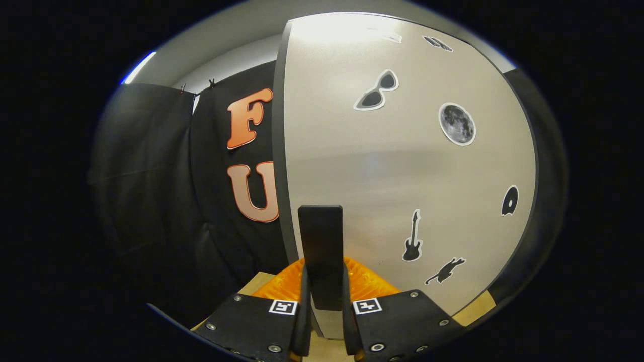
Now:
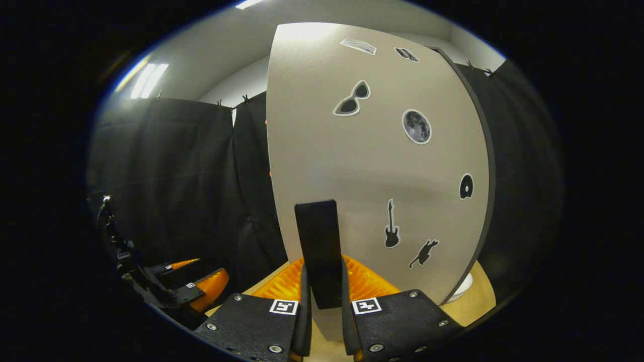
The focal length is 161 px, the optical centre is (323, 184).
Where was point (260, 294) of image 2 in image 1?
on the gripper
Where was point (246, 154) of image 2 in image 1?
[202, 146]
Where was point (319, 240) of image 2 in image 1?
moved
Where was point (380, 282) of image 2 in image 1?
on the gripper
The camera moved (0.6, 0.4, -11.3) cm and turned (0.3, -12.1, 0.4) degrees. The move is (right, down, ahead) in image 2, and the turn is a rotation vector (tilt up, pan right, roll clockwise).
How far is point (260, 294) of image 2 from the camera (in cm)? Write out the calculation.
In image 1: it moves with the camera, so can't triangulate
Depth by eye: about 7.3 cm
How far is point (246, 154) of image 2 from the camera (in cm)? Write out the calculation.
In image 1: (202, 146)
Lens distortion: too large to triangulate
Depth by eye: about 61.8 cm
